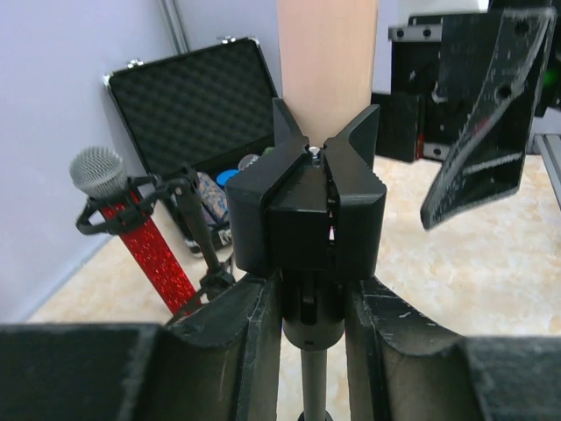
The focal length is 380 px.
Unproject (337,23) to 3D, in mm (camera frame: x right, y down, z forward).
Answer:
(17, -57, 113)

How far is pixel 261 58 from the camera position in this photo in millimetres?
770

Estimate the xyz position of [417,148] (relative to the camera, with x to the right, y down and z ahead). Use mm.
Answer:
(101, -45, 271)

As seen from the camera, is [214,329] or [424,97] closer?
[214,329]

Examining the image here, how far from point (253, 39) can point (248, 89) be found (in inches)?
3.79

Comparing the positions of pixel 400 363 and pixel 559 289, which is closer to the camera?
pixel 400 363

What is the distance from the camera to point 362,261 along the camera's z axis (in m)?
0.093

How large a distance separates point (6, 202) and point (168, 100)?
1.007 feet

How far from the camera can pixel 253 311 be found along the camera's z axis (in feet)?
0.285

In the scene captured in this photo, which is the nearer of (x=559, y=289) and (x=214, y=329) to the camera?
(x=214, y=329)

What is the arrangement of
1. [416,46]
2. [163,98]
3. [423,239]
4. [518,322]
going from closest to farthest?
[416,46], [518,322], [423,239], [163,98]

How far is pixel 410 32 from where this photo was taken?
0.246 metres

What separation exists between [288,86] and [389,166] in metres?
0.615

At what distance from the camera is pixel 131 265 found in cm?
60.6

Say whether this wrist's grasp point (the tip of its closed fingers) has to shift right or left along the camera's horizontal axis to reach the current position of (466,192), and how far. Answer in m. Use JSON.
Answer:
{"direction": "right", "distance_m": 0.094}

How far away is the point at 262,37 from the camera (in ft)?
2.540

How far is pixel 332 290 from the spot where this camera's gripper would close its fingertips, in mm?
34

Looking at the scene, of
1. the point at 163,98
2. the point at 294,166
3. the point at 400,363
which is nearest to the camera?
the point at 400,363

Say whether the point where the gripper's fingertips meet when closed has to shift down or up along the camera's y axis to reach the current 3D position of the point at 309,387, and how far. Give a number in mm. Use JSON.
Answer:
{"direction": "down", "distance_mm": 47}

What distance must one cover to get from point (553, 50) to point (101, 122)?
66.8 cm

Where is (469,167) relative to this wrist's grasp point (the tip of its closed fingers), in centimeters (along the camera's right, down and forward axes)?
(9.1, -4.3, 5.1)

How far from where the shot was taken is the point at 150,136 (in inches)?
28.20

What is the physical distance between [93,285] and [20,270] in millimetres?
103

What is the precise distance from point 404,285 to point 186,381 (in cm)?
46.6

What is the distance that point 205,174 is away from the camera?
0.712 m

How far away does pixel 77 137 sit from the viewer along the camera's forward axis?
0.648 metres

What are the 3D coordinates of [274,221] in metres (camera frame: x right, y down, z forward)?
(-0.001, 0.003, 0.094)
